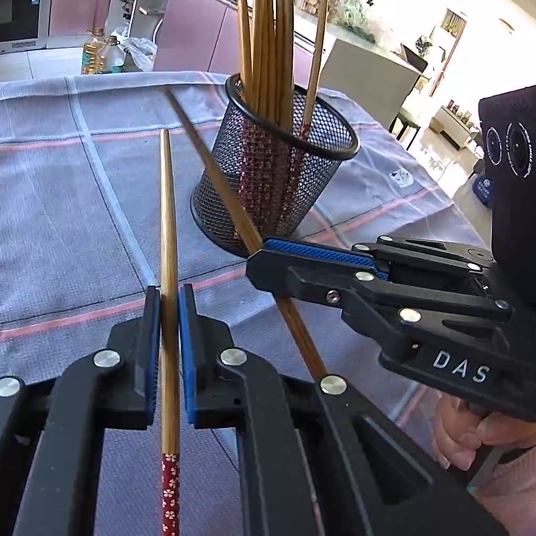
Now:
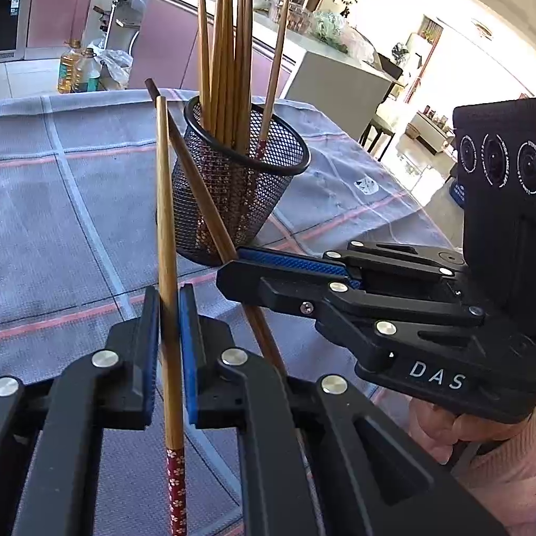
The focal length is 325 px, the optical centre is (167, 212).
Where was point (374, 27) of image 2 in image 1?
[397, 18]
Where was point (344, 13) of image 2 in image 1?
[369, 3]
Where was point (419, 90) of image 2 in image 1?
[442, 84]
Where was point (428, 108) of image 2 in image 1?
[452, 102]
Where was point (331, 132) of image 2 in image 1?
[364, 122]
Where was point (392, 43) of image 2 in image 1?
[416, 36]
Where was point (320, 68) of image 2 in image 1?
[350, 57]
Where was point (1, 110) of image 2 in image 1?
[23, 90]
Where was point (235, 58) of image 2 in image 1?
[276, 36]
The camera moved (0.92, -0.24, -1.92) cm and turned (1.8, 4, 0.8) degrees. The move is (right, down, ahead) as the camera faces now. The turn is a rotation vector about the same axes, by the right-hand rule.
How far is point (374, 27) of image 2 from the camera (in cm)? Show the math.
Same point in image 1: (397, 18)
Lens distortion: too large to triangulate
Depth ≈ 376.7 cm
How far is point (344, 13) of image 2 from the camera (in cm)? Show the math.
Same point in image 1: (369, 3)
Lens distortion: too large to triangulate
Depth ≈ 352.7 cm
